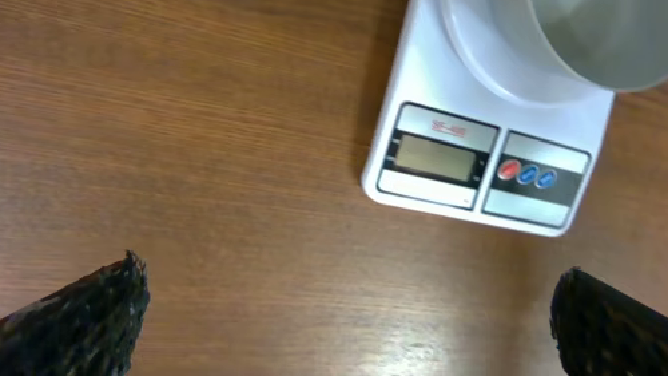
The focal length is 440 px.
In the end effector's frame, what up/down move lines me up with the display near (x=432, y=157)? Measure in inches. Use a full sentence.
In the gripper's frame, the vertical correction needed to align with the display near (x=432, y=157) is 2.1 inches down.
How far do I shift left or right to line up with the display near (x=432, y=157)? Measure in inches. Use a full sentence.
In the left-right direction, the display near (x=432, y=157) is displaced from the claw by 1.8 inches right.
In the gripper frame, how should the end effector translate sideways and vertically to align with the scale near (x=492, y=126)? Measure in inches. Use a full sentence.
The in-plane displacement from the gripper axis to the scale near (x=492, y=126) amounts to 3.3 inches right and 1.6 inches down.
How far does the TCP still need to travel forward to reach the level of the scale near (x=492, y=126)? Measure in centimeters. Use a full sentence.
The approach-axis offset between the TCP and the scale near (x=492, y=126) is 17.2 centimeters.
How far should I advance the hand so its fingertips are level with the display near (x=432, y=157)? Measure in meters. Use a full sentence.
Depth-wise, along the approach, the display near (x=432, y=157) lies in front of the fingers by 0.158 meters.
